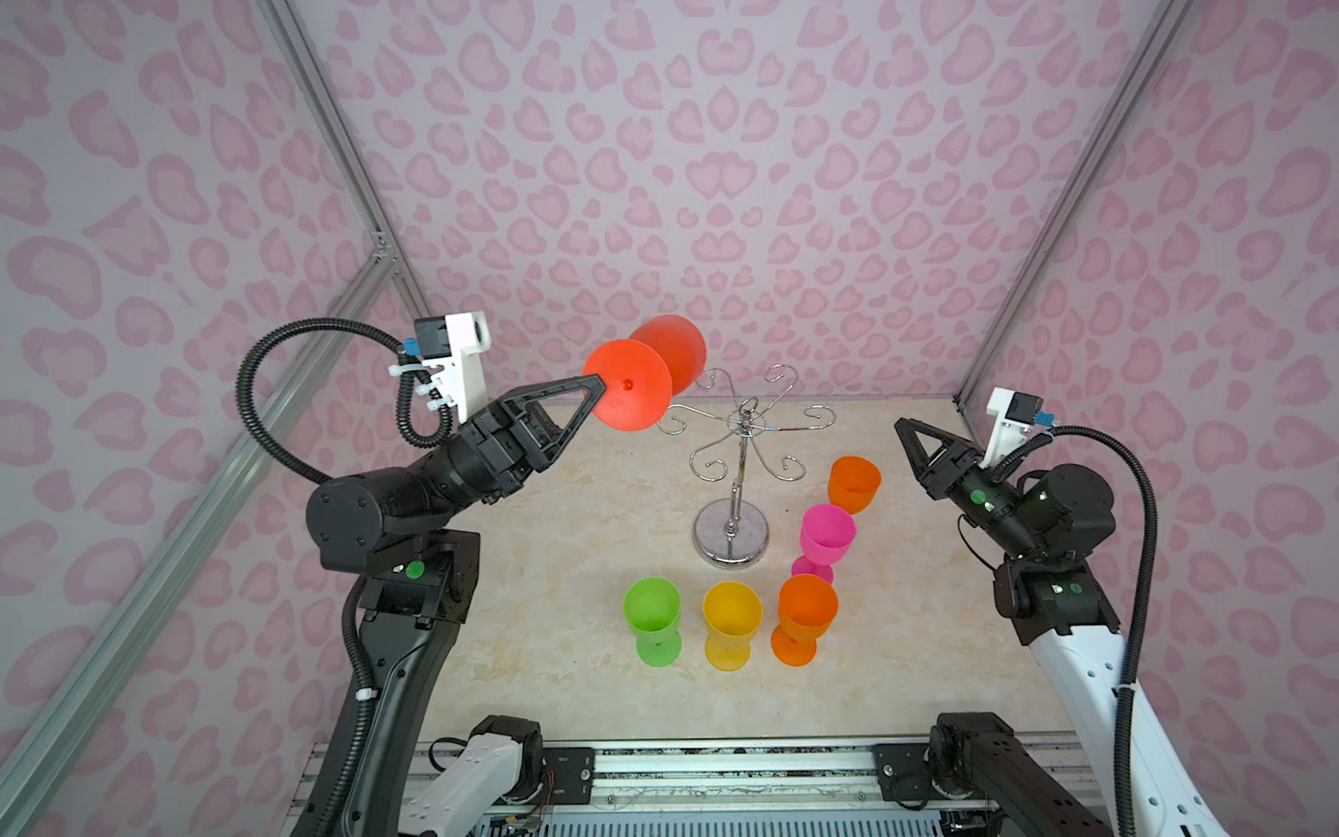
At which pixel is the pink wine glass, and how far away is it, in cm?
(827, 533), 87.6 cm
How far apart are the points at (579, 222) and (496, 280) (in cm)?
21.1
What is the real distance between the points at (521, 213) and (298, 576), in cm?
68.0
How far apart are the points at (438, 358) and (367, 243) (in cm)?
68.6
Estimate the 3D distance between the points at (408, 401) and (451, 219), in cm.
66.9
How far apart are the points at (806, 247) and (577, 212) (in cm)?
42.7
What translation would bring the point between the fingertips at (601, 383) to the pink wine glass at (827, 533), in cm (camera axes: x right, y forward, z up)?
30.5, 44.8, -20.0
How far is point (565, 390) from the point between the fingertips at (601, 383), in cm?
3.0
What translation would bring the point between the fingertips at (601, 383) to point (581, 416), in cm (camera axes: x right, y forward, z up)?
-1.6, -0.1, -2.8
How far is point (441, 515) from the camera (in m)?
0.436
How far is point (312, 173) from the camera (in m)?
0.779
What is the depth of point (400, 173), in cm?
87.0
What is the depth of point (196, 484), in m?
0.603
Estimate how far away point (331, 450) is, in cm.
82.8
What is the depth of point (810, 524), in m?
0.840
